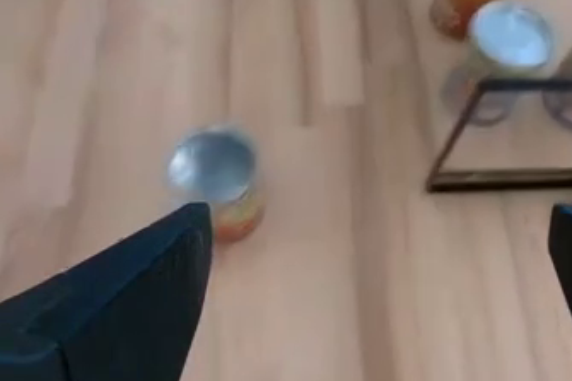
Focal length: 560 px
The TCP must translate sideways to align with the carried can @ 214,159, by 10.2 centimeters left.
In the gripper's forward direction, the gap from the tips to the carried can @ 214,159 measures 28.8 centimeters.
